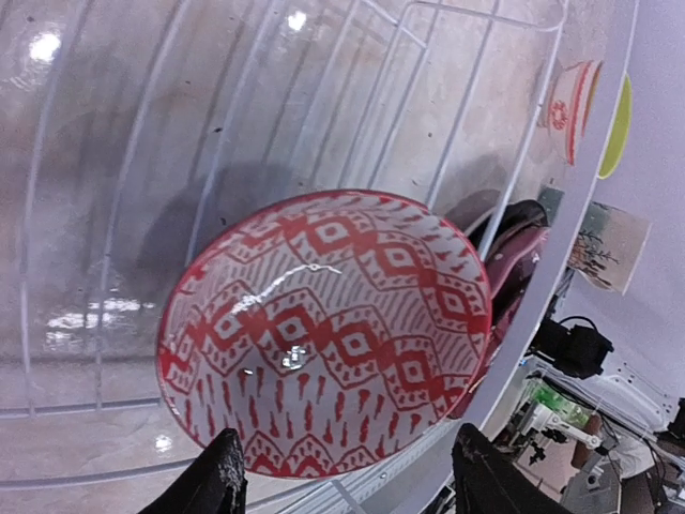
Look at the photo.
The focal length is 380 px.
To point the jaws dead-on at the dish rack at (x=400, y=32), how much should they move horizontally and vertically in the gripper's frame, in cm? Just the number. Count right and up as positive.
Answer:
3.0, 11.8
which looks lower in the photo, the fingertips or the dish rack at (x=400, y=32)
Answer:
the fingertips
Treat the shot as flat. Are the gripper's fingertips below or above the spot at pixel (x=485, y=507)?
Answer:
above
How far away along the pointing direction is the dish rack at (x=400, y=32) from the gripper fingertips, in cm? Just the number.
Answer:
14.9
